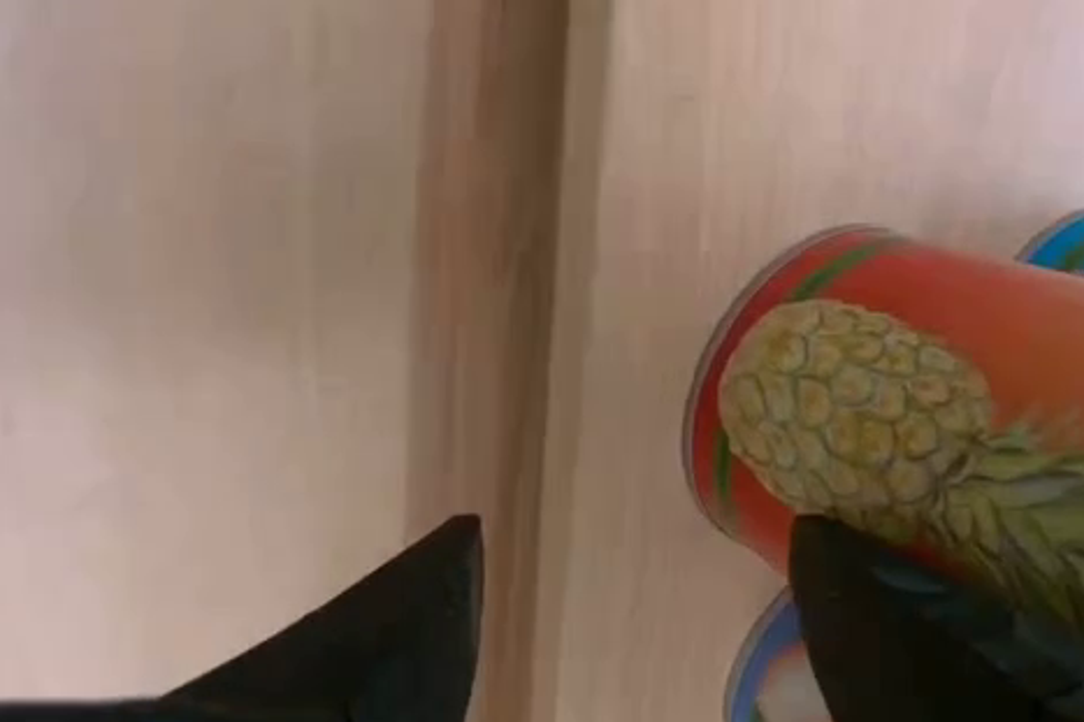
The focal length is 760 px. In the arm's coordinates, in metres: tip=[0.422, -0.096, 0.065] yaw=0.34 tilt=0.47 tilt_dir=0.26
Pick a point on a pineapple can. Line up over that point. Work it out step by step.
Pineapple can: pixel (1038, 421)
Spot straight below the gripper: (568, 469)
Error right in the image ≈ 0.031 m
Error up in the image ≈ 0.025 m
Image right, in the arm's axes = (cos(yaw), sin(yaw)) = (cos(0.34), sin(0.34)) = (0.943, 0.333)
Image up, in the arm's axes = (-sin(yaw), cos(yaw)) = (-0.333, 0.943)
Move = error right × image right + error up × image up = 0.031 × (0.943, 0.333) + 0.025 × (-0.333, 0.943) = (0.021, 0.034) m
Target = tip + move = (0.422, -0.096) + (0.021, 0.034) = (0.443, -0.062) m
Length of the move = √(0.021² + 0.034²) = 0.040 m
Lined up to begin with (within 0.02 m)? 0.040 ≥ 0.02, so no
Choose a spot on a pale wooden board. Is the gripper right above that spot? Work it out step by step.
Pale wooden board: pixel (957, 114)
Spot straight below the gripper: (568, 469)
Error right in the image ≈ 0.079 m
Error up in the image ≈ 0.057 m
Image right, in the arm's axes = (cos(yaw), sin(yaw)) = (cos(0.34), sin(0.34)) = (0.943, 0.333)
Image up, in the arm's axes = (-sin(yaw), cos(yaw)) = (-0.333, 0.943)
Move = error right × image right + error up × image up = 0.079 × (0.943, 0.333) + 0.057 × (-0.333, 0.943) = (0.056, 0.080) m
Target = tip + move = (0.422, -0.096) + (0.056, 0.080) = (0.478, -0.016) m
Length of the move = √(0.056² + 0.080²) = 0.098 m
Lined up (within 0.02 m)? 0.098 ≥ 0.02, so no
